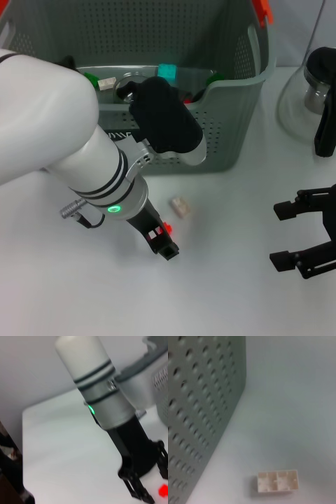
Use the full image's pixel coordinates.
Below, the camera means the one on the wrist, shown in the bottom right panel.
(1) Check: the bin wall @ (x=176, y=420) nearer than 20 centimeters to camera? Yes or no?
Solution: Yes
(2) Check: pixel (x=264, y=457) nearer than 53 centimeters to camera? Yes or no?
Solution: Yes
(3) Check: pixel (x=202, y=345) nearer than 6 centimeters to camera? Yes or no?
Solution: No
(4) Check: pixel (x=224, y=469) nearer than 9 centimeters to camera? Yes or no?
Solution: No
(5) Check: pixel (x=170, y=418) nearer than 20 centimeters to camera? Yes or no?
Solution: Yes
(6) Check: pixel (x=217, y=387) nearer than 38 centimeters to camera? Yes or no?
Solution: Yes
